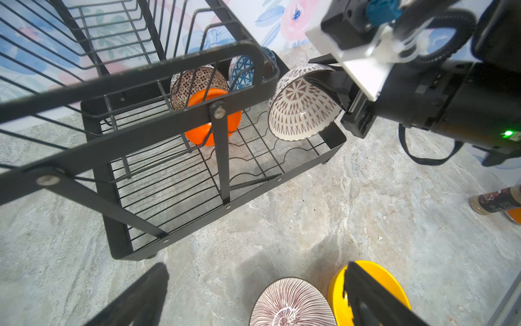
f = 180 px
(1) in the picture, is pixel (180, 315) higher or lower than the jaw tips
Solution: Pixel (180, 315) is lower in the picture.
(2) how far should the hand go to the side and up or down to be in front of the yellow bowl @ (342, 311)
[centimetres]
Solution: The in-plane displacement between the gripper axis and the yellow bowl @ (342, 311) amounts to 13.2 centimeters to the right and 21.6 centimeters down.
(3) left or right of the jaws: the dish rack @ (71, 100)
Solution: To grasp the dish rack @ (71, 100), the jaws have to slide left.
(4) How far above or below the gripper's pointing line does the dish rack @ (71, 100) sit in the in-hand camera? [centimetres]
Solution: The up/down offset of the dish rack @ (71, 100) from the tool axis, in the tool frame, is 7.7 centimeters up.
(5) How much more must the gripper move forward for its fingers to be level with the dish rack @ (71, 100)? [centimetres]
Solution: Looking down the gripper's axis, the fingertips are behind the dish rack @ (71, 100) by 1.8 centimeters.
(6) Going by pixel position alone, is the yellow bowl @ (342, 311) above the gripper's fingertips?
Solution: No.
